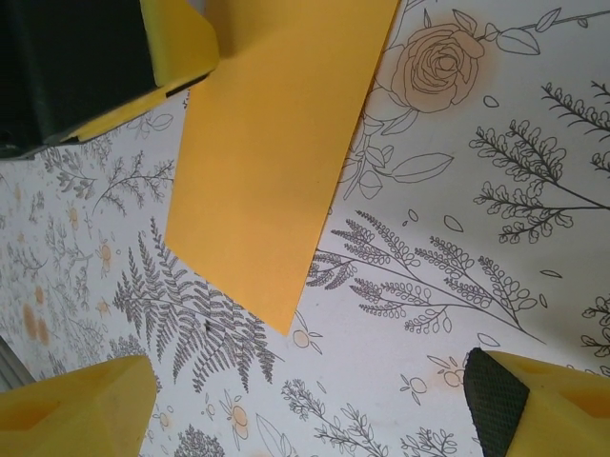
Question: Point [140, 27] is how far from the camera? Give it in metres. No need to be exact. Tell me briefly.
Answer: Looking through the camera, point [140, 27] is about 0.11 m away.

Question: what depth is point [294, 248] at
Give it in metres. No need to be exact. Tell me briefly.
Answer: Looking through the camera, point [294, 248] is about 0.16 m away.

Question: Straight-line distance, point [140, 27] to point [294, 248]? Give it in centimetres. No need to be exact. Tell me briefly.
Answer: The distance from point [140, 27] to point [294, 248] is 9 cm.

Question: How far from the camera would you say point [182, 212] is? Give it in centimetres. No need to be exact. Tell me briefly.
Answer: The distance between the lens and point [182, 212] is 20 cm.

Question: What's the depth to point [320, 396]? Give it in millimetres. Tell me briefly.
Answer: From the lens, point [320, 396] is about 157 mm away.

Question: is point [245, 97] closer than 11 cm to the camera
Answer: nope

